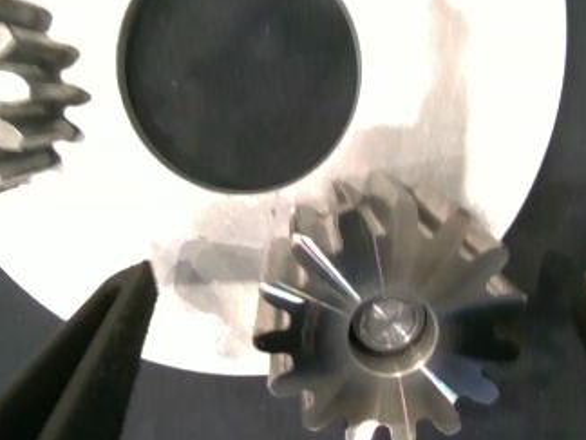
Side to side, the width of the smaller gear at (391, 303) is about 4.7 centimetres.
